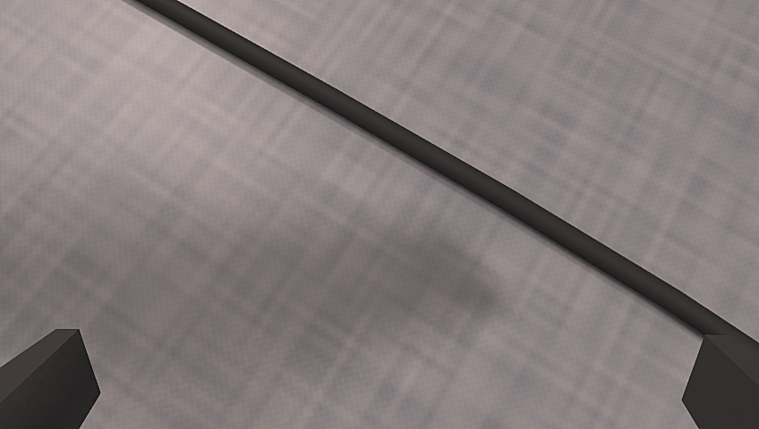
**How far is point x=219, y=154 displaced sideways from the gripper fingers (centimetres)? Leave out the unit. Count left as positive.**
4.2

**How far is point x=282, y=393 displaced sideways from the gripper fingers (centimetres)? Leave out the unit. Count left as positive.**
2.3

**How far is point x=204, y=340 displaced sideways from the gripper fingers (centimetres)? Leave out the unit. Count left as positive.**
4.1

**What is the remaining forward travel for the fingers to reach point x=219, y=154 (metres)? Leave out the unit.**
0.050

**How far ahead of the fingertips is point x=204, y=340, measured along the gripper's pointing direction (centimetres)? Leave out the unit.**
2.1

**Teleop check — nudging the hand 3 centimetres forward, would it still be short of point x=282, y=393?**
Nope.

